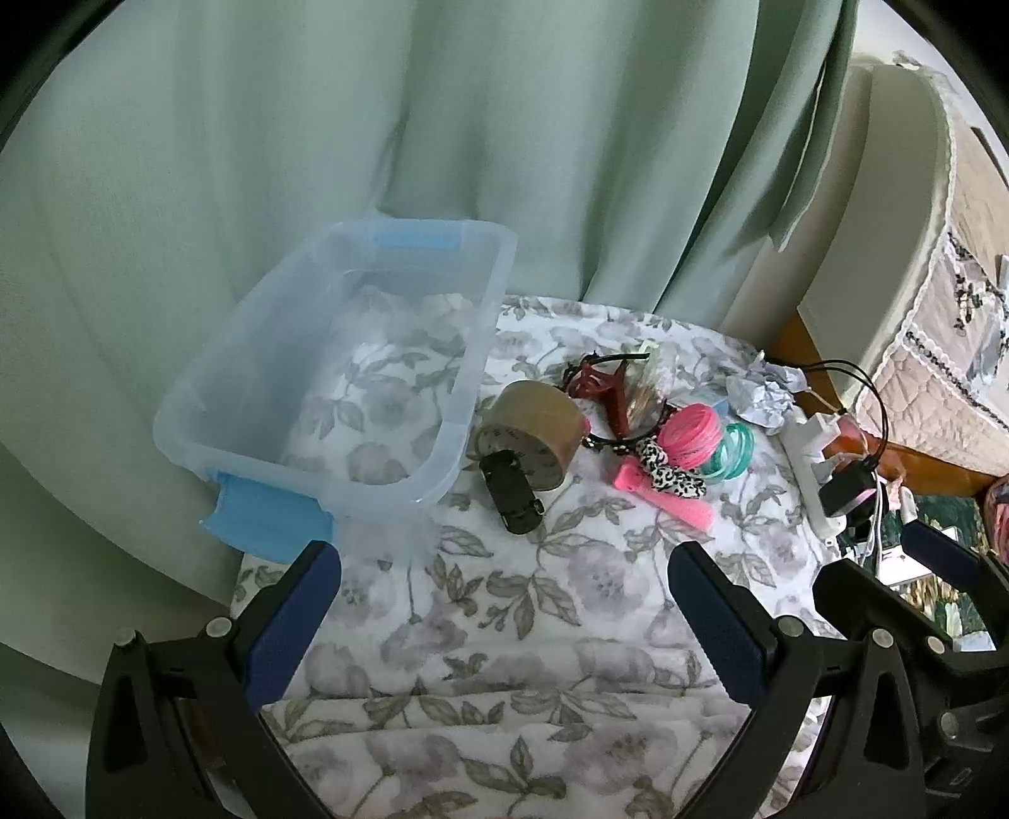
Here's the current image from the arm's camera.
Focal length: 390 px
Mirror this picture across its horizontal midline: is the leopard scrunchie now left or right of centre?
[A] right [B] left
[A]
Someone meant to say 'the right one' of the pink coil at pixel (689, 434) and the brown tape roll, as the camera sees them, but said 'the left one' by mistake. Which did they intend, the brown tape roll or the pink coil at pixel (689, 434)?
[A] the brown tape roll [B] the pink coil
[B]
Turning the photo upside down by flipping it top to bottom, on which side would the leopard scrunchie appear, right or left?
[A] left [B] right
[B]
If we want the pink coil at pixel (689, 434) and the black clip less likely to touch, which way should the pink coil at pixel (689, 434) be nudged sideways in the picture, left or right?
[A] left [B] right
[B]
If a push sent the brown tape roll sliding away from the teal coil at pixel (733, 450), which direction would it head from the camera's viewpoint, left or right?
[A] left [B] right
[A]
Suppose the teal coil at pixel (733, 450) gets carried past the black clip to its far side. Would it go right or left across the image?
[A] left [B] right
[A]
